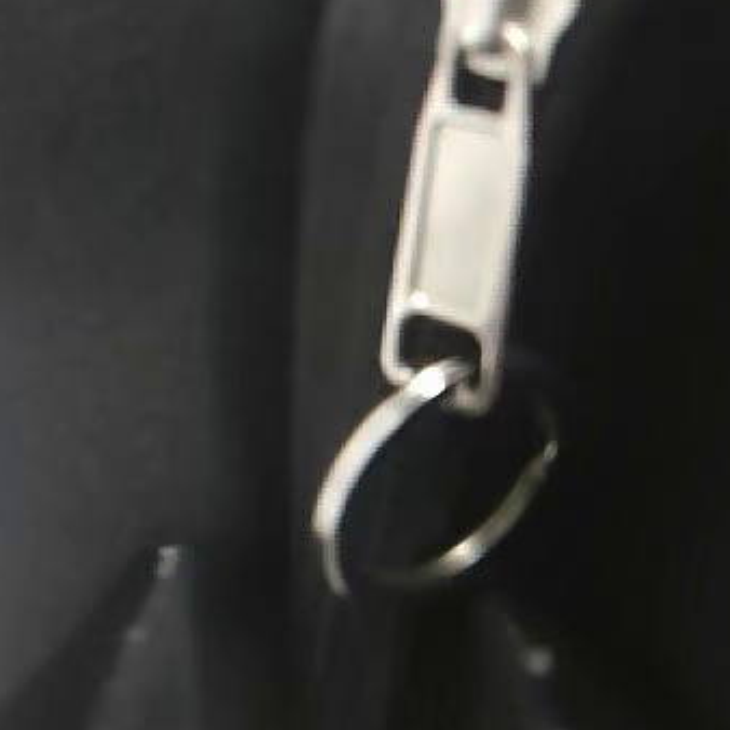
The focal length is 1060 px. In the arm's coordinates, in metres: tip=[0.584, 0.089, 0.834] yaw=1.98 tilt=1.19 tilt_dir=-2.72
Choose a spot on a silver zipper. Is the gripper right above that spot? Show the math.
Silver zipper: at (474, 178)
Spot straight below the gripper: (325, 628)
Offset right in the image ≈ 0.013 m
Offset up in the image ≈ 0.011 m
Image right, in the arm's axes = (cos(yaw), sin(yaw)) = (cos(1.98), sin(1.98)) = (-0.398, 0.917)
Image up, in the arm's axes = (-sin(yaw), cos(yaw)) = (-0.917, -0.398)
Move = offset right * image right + offset up * image up = 0.013 * (-0.398, 0.917) + 0.011 * (-0.917, -0.398) = (-0.015, 0.008) m
Goal = tip + move = (0.584, 0.089) + (-0.015, 0.008) = (0.569, 0.097) m
Length of the move = sqrt((-0.015)^2 + 0.008^2) = 0.017 m
Lined up (within 0.02 m)? 0.017 < 0.02, so yes
